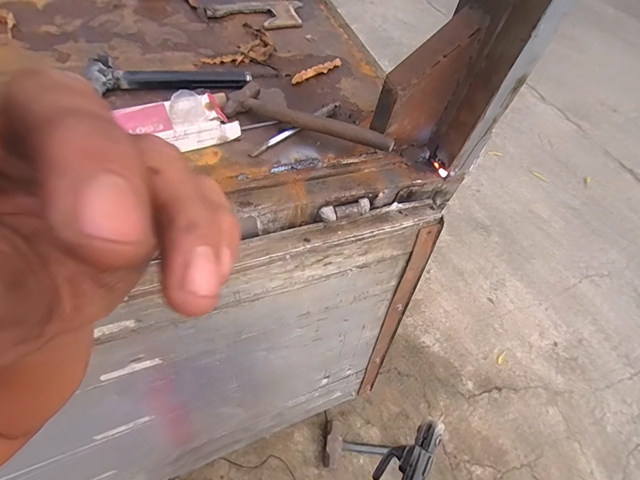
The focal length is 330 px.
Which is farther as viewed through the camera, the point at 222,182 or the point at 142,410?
the point at 142,410

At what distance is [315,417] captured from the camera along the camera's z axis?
4.311 feet

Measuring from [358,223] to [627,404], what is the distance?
69.02 inches

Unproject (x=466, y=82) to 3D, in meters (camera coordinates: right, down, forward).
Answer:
(0.211, -0.228, 0.484)

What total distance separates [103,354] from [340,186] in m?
0.441

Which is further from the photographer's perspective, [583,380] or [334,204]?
[583,380]

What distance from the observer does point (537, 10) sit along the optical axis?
1.209 feet

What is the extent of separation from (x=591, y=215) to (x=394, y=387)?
1.650m

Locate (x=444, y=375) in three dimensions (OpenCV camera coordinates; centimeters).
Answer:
(55.5, 60.3, 148.9)

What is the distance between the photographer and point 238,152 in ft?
1.717

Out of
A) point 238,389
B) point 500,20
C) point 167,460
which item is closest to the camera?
point 500,20

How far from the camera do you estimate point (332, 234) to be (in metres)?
0.540

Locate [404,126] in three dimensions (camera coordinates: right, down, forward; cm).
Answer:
(13.5, -18.2, 53.8)

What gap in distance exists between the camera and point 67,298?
0.433 feet

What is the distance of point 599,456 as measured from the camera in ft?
4.472

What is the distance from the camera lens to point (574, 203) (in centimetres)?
207.0

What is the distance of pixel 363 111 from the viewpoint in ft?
2.003

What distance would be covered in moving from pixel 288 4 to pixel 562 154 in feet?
7.436

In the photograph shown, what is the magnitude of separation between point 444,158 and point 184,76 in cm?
47.0

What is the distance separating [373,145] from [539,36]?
0.231 meters

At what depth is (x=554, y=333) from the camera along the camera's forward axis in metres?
1.634

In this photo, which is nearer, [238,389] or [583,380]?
[238,389]

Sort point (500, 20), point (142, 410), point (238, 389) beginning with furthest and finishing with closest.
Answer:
point (238, 389) > point (142, 410) > point (500, 20)
